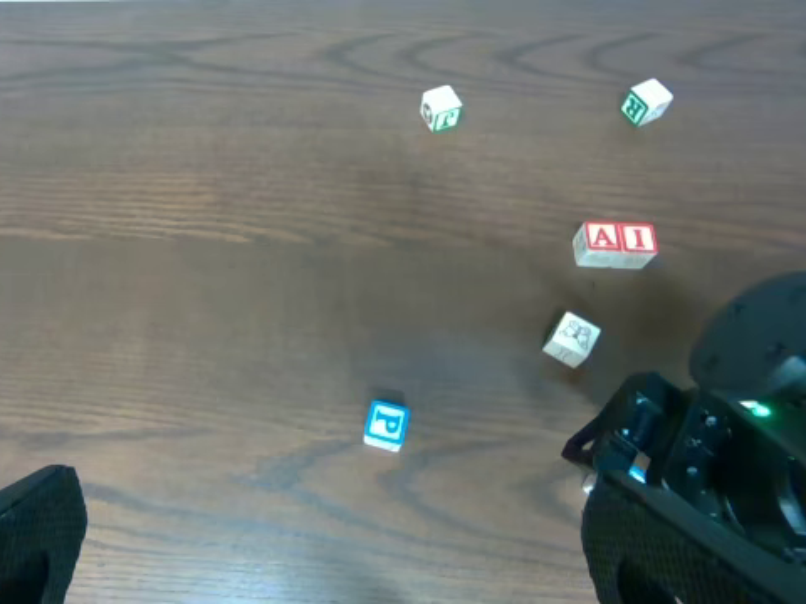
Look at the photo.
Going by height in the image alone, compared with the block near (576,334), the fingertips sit lower.
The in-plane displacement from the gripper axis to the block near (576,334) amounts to 0.202 meters right and 0.146 meters down.
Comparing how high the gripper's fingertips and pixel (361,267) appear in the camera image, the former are lower.
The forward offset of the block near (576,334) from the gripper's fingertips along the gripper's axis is 0.316 meters.
